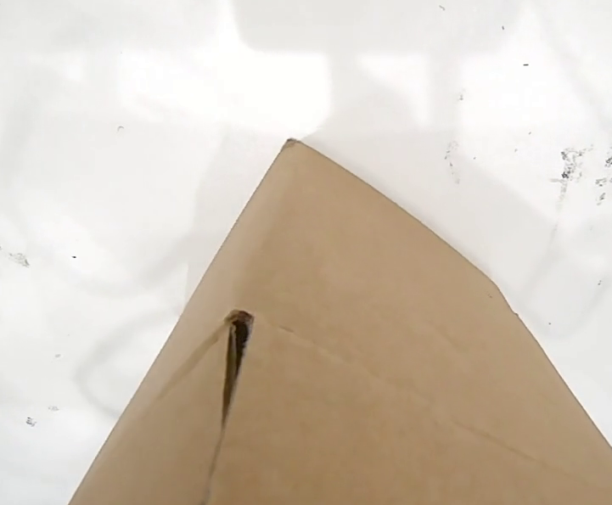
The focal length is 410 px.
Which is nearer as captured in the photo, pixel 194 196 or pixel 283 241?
pixel 283 241

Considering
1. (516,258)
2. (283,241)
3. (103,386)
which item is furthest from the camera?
(103,386)

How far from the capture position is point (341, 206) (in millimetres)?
108

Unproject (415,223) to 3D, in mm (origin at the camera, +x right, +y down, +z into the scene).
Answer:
(32, -9, 126)

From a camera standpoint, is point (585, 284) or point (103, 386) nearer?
point (585, 284)

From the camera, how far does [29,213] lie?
5.62 inches

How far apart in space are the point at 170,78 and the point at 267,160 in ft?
0.112

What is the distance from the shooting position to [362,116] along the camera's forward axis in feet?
0.378

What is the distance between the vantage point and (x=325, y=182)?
11.2 cm

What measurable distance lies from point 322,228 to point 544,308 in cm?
9.6

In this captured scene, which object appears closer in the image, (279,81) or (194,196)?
(279,81)

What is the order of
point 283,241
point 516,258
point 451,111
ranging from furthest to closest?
point 516,258
point 451,111
point 283,241

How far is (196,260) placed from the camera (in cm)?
14.5

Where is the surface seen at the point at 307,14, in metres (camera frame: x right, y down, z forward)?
(-0.001, -0.061, 0.104)

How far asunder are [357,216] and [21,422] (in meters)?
0.193

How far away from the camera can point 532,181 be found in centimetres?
11.9

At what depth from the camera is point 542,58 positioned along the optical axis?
0.102 m

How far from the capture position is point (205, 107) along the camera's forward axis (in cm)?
11.9

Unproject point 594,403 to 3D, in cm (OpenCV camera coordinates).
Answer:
(12.1, 6.5, 16.2)

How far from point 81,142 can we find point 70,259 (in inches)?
1.74

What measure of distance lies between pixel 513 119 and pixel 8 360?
0.211m

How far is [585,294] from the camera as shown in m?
0.136

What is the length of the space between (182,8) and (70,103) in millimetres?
44
